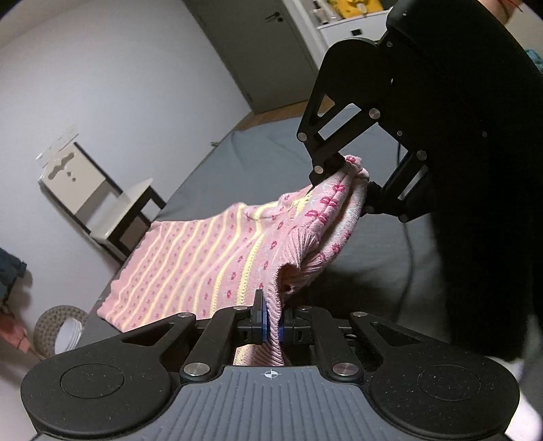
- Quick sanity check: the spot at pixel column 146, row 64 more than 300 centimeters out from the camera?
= no
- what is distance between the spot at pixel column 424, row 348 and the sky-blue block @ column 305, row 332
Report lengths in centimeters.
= not visible
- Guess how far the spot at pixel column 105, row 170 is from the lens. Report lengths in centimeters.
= 149.1
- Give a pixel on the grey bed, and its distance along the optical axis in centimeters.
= column 258, row 149, 68.7 centimeters
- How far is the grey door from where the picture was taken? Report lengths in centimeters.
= 196.5
